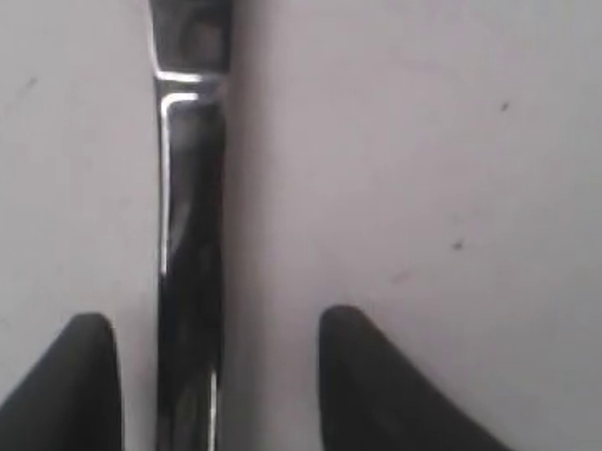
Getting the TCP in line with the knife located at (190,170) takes 0.1cm left and 3.4cm up.
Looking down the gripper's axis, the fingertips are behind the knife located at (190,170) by 1.3cm.
